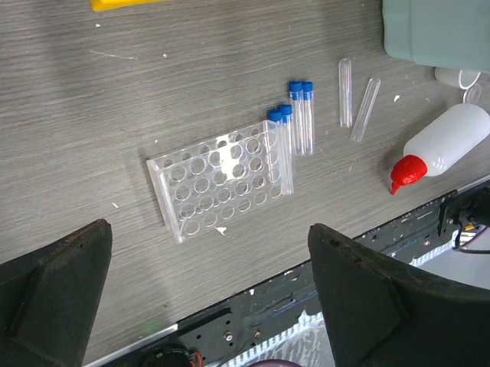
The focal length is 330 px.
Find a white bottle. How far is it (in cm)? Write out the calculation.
Position in the image: (461, 128)
Edge pixels: (392, 183), (484, 110)
Span in pixels = √((484 − 392)² + (183 − 110)²) = 117 px
Physical span ≈ 15.4 cm
Depth = focal length × physical span ÷ span in pixels = 330 × 15.4 ÷ 117 = 43.4 cm
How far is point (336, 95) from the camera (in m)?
0.372
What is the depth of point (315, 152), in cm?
38.8
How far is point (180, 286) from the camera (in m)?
0.370
